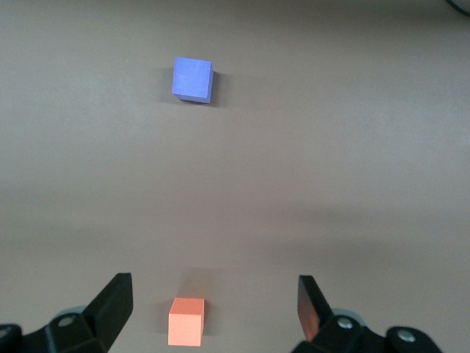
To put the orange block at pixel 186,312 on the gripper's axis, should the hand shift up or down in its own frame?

down

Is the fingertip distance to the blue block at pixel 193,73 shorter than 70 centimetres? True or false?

true

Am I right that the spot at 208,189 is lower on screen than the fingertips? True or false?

false

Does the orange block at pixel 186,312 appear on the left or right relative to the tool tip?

left

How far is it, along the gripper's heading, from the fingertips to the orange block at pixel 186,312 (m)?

0.347 metres

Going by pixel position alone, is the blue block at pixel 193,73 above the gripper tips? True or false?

true

